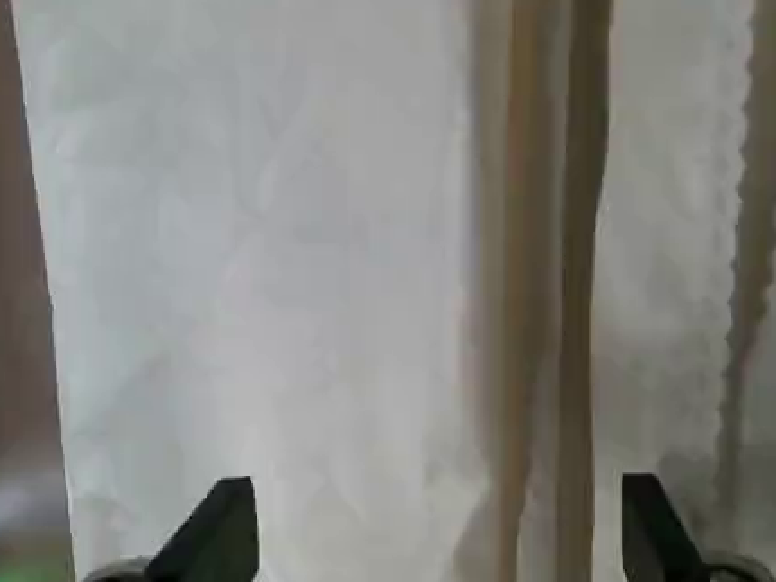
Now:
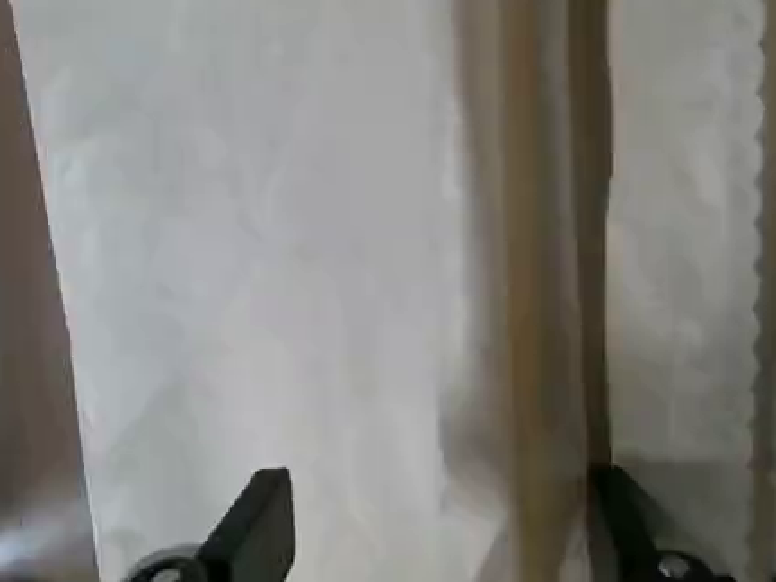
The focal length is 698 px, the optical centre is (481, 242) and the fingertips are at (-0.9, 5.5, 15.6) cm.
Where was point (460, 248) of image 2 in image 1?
[460, 242]
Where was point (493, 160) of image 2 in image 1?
[494, 156]
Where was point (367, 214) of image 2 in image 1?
[367, 202]
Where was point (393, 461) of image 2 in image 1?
[380, 440]
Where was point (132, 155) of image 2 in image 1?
[128, 130]
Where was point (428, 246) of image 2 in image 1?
[426, 234]
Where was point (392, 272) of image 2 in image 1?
[389, 257]
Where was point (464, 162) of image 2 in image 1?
[466, 156]
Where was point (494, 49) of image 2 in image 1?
[502, 51]
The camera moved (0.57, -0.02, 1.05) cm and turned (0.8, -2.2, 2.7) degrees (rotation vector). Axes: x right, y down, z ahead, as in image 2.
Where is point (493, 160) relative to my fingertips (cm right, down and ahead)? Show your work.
Match in image 1: (494, 156)
Lens distortion: small
Without the rotation = (494, 156) rotated by (-0.8, 2.2, -2.7) degrees = (517, 165)
Shift in x = 517 − 493 = 24 px
Pixels from centre = 517 − 481 = 36 px
Depth = (focal length × move right − pixels from centre × move ahead) ÷ shift = (698 × 0.57 − 36 × 1.05) ÷ 24 = (397.86 − 37.8) ÷ 24 = 360.06 ÷ 24 = 15.0 cm
Right of the camera = (x − centre x) × depth ÷ focal length = (493 − 481) × 15.0 ÷ 698 = 0.3 cm
Down from the camera = (y − centre y) × depth ÷ focal length = (160 − 242) × 15.0 ÷ 698 = -1.8 cm
From the fingertips = (right, down, depth) − fingertips = (0.3, -1.8, 15.0) − (-0.9, 5.5, 15.6) = (1.2, -7.3, -0.6) cm
Between the fingers? no
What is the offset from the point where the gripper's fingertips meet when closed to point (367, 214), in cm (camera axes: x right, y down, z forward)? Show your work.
Match in image 1: (367, 202)
Lens distortion: small
Without the rotation = (367, 202) rotated by (-0.8, 2.2, -2.7) degrees = (393, 217)
Shift in x = 393 − 367 = 26 px
Pixels from centre = 393 − 481 = -88 px
Depth = (focal length × move right − pixels from centre × move ahead) ÷ shift = (698 × 0.57 − (-88) × 1.05) ÷ 26 = (397.86 − (-92.4)) ÷ 26 = 490.26 ÷ 26 = 18.9 cm
Right of the camera = (x − centre x) × depth ÷ focal length = (367 − 481) × 18.9 ÷ 698 = -3.1 cm
Down from the camera = (y − centre y) × depth ÷ focal length = (214 − 242) × 18.9 ÷ 698 = -0.8 cm
From the fingertips = (right, down, depth) − fingertips = (-3.1, -0.8, 18.9) − (-0.9, 5.5, 15.6) = (-2.2, -6.3, 3.3) cm
Between the fingers? no
